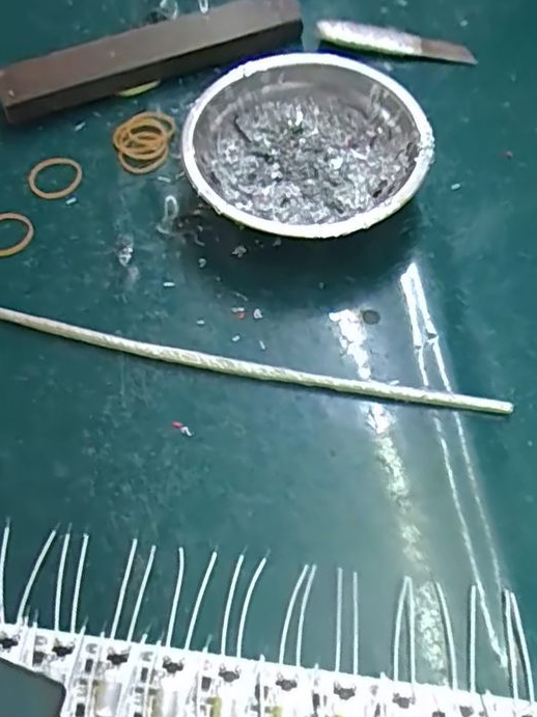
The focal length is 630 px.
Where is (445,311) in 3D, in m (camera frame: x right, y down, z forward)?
(0.089, -0.024, 0.317)

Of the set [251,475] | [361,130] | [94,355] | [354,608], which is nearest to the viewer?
[354,608]

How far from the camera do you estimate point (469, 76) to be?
389 mm

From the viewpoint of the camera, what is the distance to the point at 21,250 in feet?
1.135

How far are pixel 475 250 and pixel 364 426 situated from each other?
4.61 inches

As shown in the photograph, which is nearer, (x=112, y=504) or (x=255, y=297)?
(x=112, y=504)

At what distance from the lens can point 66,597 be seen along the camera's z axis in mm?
262

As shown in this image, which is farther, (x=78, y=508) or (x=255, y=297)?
(x=255, y=297)

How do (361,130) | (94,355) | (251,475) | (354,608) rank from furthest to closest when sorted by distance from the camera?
1. (361,130)
2. (94,355)
3. (251,475)
4. (354,608)

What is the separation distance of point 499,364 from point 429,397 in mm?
43

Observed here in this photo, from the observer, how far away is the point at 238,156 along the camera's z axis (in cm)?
35.8

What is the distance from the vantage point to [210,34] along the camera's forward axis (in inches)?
15.13

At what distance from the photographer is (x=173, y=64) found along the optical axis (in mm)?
387

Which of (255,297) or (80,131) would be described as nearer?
(255,297)

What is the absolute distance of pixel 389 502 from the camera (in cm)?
27.5

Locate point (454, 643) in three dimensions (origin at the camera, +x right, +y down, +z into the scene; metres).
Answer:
(0.073, 0.112, 0.250)

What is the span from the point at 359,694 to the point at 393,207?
213 millimetres

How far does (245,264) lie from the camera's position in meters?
0.338

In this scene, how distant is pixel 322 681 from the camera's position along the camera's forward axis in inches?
9.71

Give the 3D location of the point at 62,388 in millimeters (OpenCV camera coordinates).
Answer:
(-102, 15, 310)

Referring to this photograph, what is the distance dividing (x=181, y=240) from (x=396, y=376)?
13.8 cm

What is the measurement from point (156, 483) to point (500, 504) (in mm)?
152

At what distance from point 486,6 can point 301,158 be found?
186 mm
